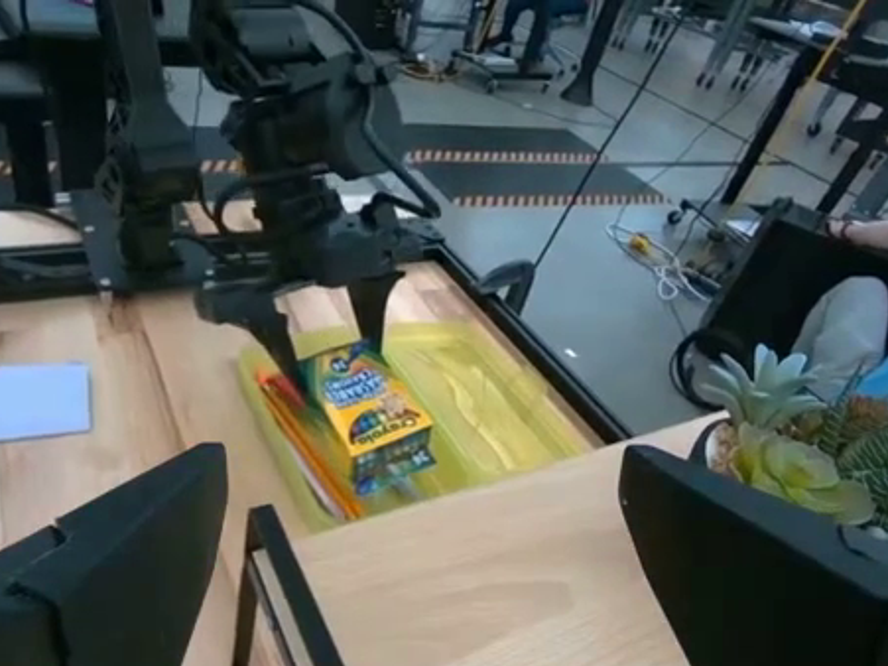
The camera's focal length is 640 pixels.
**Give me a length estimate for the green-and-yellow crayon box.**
~116 mm.

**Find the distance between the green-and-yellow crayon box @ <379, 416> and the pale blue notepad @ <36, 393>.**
~299 mm.

